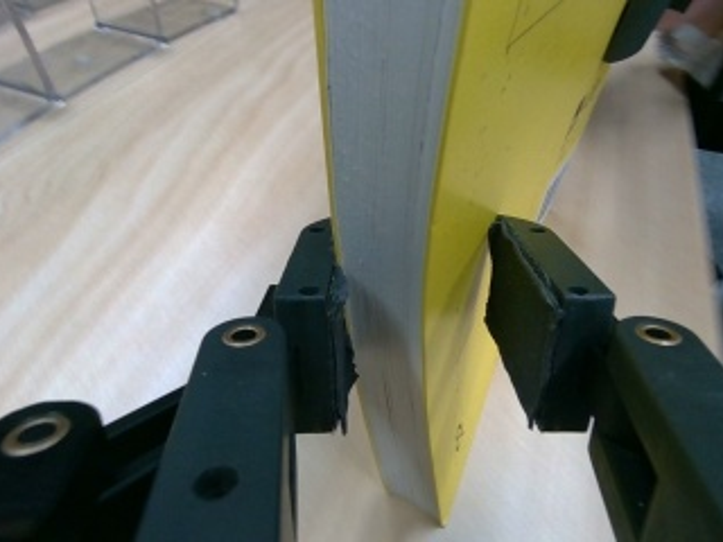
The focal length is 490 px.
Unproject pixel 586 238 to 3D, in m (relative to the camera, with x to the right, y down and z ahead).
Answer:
(0.097, -0.014, 0.206)

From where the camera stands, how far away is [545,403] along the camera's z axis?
0.078 metres

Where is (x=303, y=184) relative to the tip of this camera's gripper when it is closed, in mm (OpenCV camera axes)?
(-42, -41, 111)

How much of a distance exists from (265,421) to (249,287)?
12.8 centimetres

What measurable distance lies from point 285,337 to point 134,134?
20.9cm

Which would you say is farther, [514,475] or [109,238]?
[109,238]

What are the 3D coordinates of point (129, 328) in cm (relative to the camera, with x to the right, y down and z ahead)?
(-7.6, 1.9, 16.7)

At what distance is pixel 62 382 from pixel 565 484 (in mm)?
152

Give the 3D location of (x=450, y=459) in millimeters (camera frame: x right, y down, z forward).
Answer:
(21, 44, 113)

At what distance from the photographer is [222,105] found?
0.264 metres

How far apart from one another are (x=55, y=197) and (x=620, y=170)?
0.260 metres

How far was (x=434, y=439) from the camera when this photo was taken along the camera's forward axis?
97 millimetres

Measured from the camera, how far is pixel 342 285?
0.263ft

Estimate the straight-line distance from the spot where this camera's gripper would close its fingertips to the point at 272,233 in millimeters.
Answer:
105

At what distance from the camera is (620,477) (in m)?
0.066

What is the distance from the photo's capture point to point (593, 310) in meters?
0.071

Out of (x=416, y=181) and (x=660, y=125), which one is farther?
(x=660, y=125)

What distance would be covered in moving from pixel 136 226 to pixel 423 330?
15.9cm

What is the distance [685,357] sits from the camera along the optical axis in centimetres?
6.3

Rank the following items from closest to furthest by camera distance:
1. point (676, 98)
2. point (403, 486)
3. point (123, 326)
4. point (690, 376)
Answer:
point (690, 376) → point (403, 486) → point (123, 326) → point (676, 98)

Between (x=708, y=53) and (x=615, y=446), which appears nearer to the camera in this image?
(x=615, y=446)

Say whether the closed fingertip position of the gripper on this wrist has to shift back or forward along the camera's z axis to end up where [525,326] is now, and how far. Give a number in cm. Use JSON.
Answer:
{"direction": "back", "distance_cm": 2.7}

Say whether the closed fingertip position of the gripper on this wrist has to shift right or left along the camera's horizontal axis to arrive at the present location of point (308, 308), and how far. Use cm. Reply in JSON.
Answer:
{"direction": "left", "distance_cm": 2.5}

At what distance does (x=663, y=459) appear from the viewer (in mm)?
53

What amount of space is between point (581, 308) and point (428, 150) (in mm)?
33

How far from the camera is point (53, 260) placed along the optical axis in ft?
0.609

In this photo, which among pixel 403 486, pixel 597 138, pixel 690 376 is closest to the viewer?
pixel 690 376
